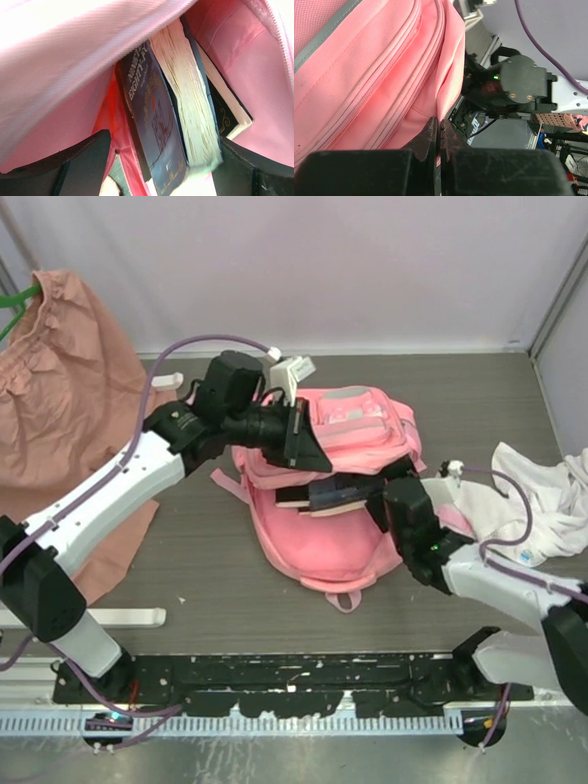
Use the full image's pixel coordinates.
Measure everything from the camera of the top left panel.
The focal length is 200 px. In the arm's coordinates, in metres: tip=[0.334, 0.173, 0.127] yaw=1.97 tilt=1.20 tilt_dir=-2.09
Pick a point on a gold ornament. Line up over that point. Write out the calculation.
Gold ornament: pixel (223, 115)
Spot straight below the gripper: (157, 135)
Offset right in the picture ≈ 0.011 m
Offset up in the picture ≈ 0.013 m
Picture right, in the arm's axes = (cos(yaw), sin(yaw)) = (cos(1.97), sin(1.97)) = (-0.389, 0.921)
Picture up, in the arm's axes = (-sin(yaw), cos(yaw)) = (-0.921, -0.389)
Move = offset right × picture right + offset up × picture up = 0.011 × (-0.389, 0.921) + 0.013 × (-0.921, -0.389) = (-0.016, 0.005) m
New position = tip + move = (0.334, 0.173) + (-0.016, 0.005) = (0.318, 0.178) m
Length of the move = √((-0.016)² + 0.005²) = 0.017 m
Lined up before moving (within 0.02 m)? 0.017 < 0.02, so yes
